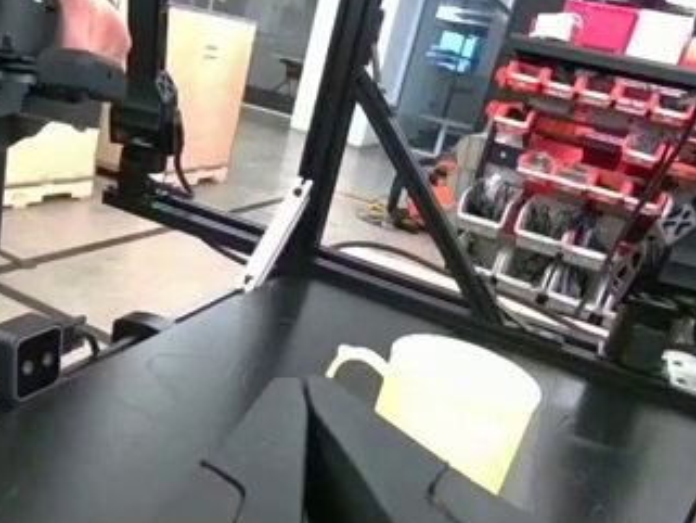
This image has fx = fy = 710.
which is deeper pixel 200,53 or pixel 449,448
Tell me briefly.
Farther: pixel 200,53
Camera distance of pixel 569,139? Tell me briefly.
2.31m from the camera.
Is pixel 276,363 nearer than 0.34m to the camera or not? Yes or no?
No.
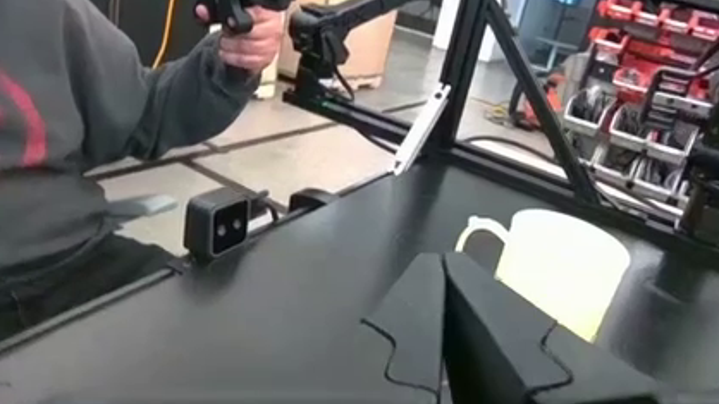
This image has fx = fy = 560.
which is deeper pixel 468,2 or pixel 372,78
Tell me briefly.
Farther: pixel 372,78
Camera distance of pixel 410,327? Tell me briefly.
0.07m from the camera.
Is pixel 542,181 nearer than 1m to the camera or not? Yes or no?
Yes.
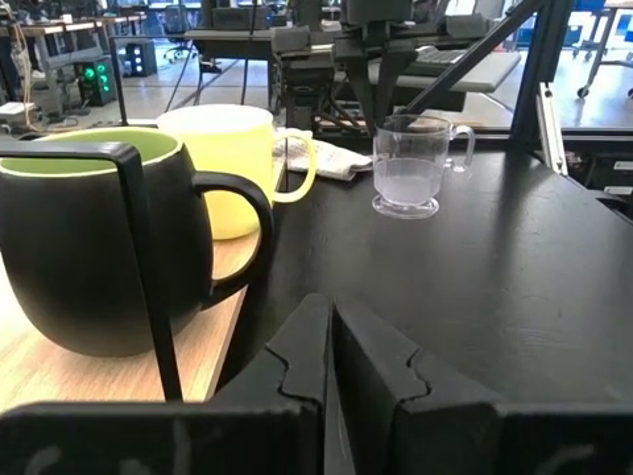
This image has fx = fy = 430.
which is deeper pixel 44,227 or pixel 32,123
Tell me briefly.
Farther: pixel 32,123
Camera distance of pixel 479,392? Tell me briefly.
0.06m from the camera.
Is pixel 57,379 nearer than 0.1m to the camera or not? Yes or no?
No.
